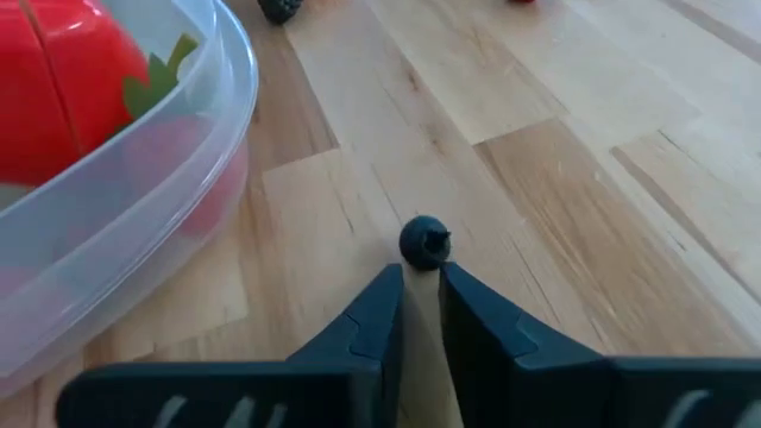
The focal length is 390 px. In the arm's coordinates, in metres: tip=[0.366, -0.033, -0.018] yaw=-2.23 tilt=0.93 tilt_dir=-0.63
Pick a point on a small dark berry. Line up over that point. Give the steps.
Small dark berry: pixel (423, 238)
Going straight down, the gripper lands at: (426, 283)
Offset right in the image ≈ 0.000 m
Offset up in the image ≈ 0.010 m
Image right, in the arm's axes = (cos(yaw), sin(yaw)) = (cos(-2.23), sin(-2.23)) = (-0.612, -0.790)
Image up, in the arm's axes = (-sin(yaw), cos(yaw)) = (0.790, -0.612)
Move = offset right × image right + offset up × image up = 0.000 × (-0.612, -0.790) + 0.010 × (0.790, -0.612) = (0.008, -0.006) m
Goal = tip + move = (0.366, -0.033) + (0.008, -0.006) = (0.374, -0.039) m
Distance to move = √(0.008² + (-0.006)²) = 0.010 m
Lined up before the move (within 0.02 m)? 0.010 < 0.02, so yes
